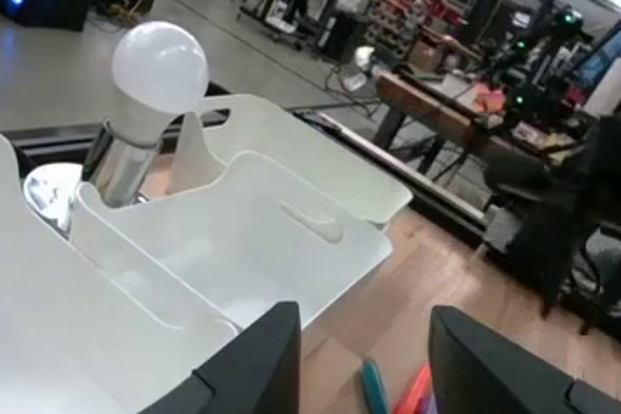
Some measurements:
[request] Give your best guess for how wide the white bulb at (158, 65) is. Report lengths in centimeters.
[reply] 5.5 cm
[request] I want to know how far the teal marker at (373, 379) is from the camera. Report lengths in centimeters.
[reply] 39.4 cm
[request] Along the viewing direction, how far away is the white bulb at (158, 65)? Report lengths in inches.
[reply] 13.0 in
